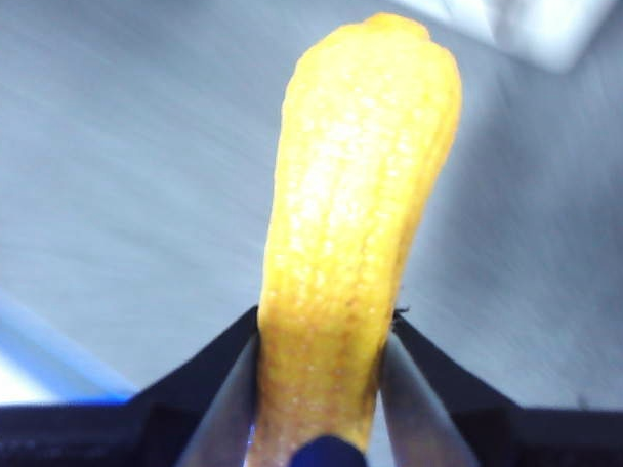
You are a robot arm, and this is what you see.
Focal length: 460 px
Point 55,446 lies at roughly 66 millimetres from the camera.
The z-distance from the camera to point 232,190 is 289 millimetres.
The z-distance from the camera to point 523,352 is 247 millimetres.
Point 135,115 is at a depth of 306 millimetres.
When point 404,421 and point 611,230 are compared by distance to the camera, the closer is point 404,421.
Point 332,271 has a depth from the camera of 103 millimetres.
